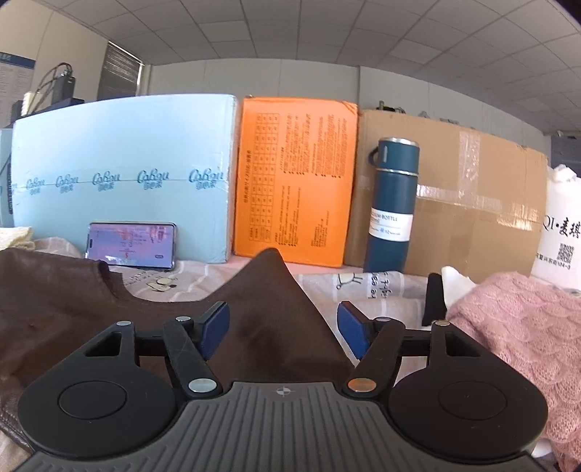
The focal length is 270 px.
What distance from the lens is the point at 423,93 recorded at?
3.431 meters

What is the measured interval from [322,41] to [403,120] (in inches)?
135.38

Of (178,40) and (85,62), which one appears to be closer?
(85,62)

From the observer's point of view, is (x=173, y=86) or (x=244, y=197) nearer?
(x=244, y=197)

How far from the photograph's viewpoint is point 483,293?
7.20 inches

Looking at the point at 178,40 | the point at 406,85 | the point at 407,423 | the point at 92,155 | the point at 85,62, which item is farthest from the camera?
the point at 406,85

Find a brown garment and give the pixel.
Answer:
(65, 301)

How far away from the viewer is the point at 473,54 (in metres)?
2.039

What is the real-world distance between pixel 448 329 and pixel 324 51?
4.117 m

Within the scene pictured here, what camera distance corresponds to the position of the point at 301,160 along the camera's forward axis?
446mm

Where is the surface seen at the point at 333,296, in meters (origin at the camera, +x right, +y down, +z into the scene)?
(0.068, 0.072, 0.352)

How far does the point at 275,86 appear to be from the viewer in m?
3.619

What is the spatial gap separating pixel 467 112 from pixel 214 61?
4273 mm

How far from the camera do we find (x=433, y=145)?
1.292 feet

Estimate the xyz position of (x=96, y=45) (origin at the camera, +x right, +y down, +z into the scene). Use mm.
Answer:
(-2320, -2463, 2085)

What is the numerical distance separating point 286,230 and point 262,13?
3.026 m

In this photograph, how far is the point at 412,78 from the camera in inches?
133.24

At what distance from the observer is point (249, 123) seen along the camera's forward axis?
17.52 inches
